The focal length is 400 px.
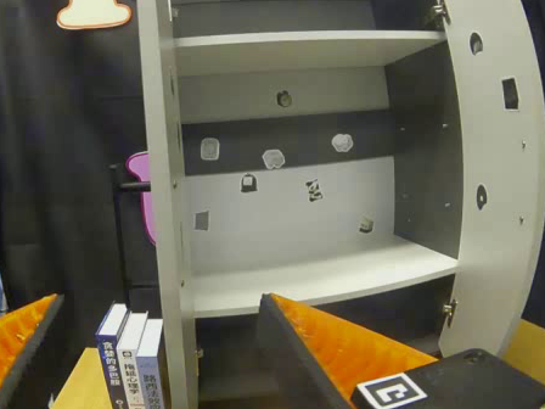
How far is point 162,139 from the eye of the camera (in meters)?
0.278

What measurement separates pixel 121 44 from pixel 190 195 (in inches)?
17.36

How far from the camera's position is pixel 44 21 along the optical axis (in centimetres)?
72.3

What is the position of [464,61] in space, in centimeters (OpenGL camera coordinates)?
(35.6, 25.1, -58.5)

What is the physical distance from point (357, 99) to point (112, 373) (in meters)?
0.851

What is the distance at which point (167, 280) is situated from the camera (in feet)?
0.996

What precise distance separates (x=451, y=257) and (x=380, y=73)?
1.687 feet

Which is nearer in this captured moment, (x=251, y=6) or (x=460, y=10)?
(x=460, y=10)

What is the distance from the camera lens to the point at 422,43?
0.657m

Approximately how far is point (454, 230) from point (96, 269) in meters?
0.827

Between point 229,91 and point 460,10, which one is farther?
point 229,91

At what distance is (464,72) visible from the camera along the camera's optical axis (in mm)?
596

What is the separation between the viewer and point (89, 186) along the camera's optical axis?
854 mm

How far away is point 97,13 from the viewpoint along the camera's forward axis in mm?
747

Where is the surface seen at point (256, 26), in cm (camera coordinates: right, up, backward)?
(-1.9, 45.9, -81.0)

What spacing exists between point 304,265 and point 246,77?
485 millimetres

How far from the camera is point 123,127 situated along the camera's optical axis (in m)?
0.842

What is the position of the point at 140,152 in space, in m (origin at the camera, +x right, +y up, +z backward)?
(-0.308, 0.135, -0.865)

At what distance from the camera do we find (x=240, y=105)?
2.764ft

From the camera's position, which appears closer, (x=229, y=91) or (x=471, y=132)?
(x=471, y=132)

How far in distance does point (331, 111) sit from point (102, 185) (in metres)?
0.581
